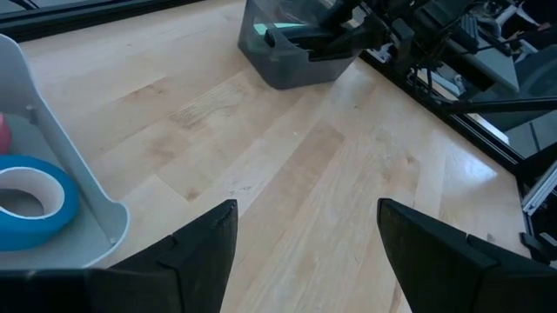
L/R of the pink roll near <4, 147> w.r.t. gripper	left
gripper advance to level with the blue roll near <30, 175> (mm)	89
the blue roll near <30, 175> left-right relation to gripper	left
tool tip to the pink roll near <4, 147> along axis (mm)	94
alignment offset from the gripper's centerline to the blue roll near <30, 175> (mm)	left 192 / down 24
